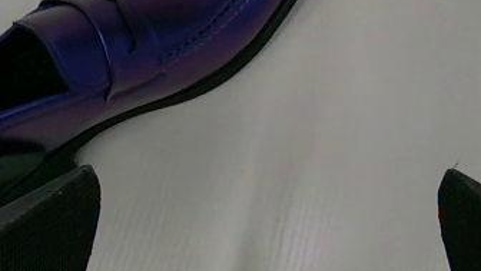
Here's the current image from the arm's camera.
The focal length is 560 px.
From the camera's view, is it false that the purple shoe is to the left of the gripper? no
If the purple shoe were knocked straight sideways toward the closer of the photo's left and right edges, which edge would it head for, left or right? left
